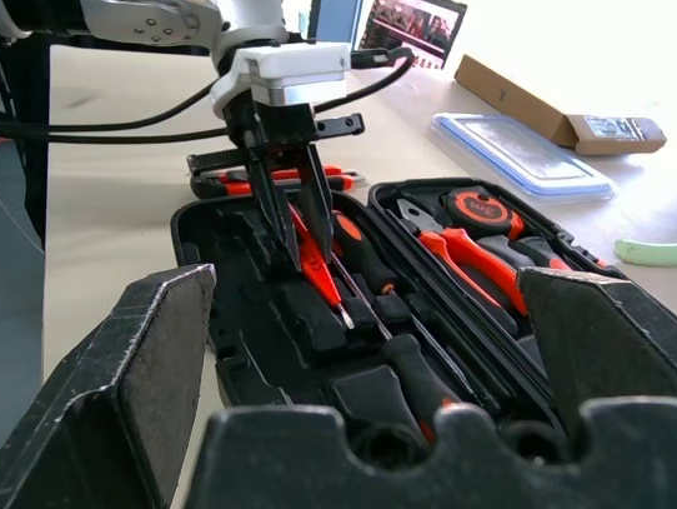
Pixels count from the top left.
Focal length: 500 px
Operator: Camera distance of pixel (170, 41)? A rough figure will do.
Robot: 32 cm.
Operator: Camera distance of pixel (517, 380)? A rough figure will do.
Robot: 24 cm.
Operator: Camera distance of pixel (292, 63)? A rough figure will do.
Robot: 25 cm.
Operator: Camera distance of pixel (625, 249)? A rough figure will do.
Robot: 43 cm.
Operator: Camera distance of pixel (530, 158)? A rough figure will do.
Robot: 57 cm.
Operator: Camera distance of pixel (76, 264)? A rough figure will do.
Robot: 30 cm.
